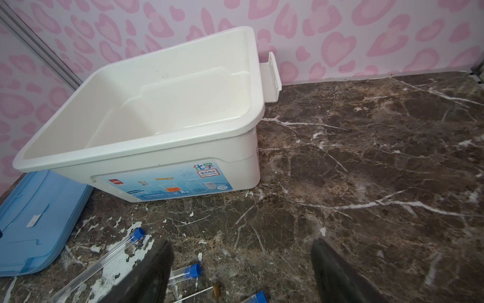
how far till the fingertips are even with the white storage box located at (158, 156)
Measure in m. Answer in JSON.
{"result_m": 0.116}
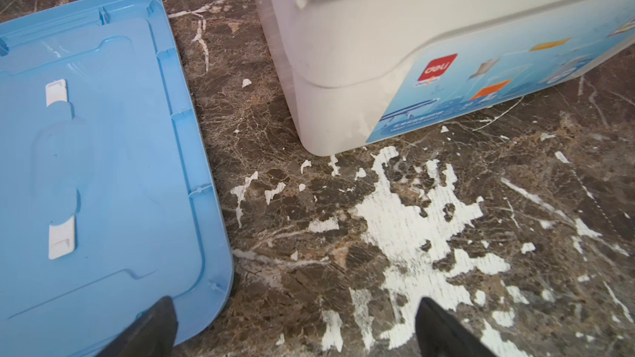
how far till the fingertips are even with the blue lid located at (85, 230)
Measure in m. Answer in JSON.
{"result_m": 0.097}
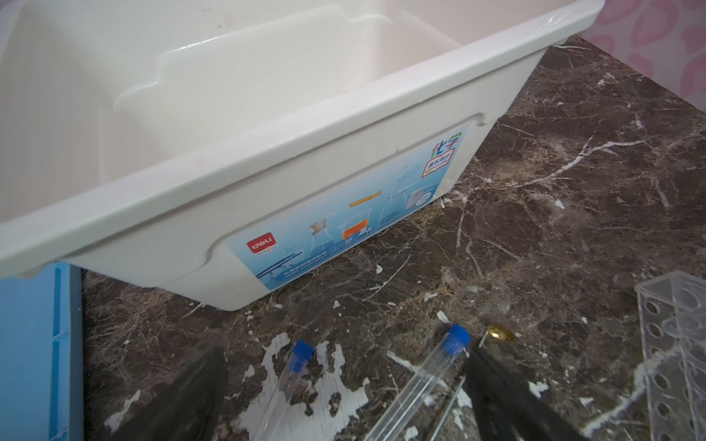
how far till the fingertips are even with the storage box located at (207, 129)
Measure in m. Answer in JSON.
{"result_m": 0.230}
